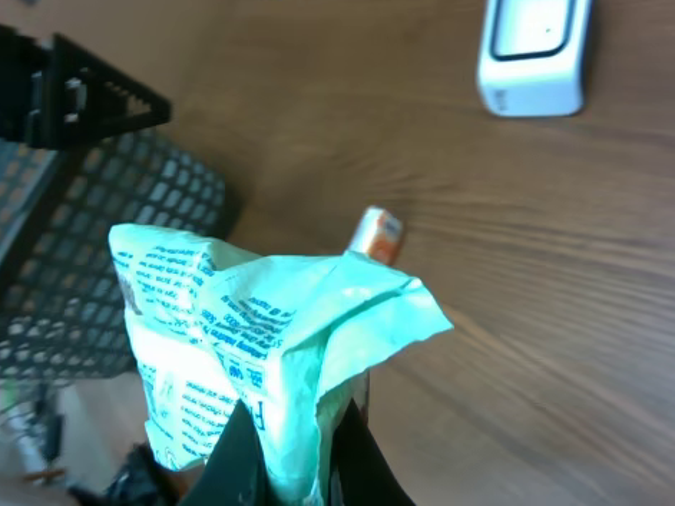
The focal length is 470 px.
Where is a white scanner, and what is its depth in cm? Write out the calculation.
Position in the image: (535, 30)
Opposite edges: (481, 47), (584, 56)
Span in the image = √((584 - 481)² + (56 - 47)²) = 103 px
Real span ≈ 9.2 cm
Distance = focal length × real span / span in the image = 470 × 9.2 / 103 = 42.0 cm
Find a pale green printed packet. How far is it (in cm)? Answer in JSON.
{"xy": [295, 320], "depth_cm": 8.4}
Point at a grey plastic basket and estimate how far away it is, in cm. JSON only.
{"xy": [12, 304], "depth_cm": 52.7}
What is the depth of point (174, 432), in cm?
12.5
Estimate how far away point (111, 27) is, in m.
0.931
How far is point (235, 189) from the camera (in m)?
0.730
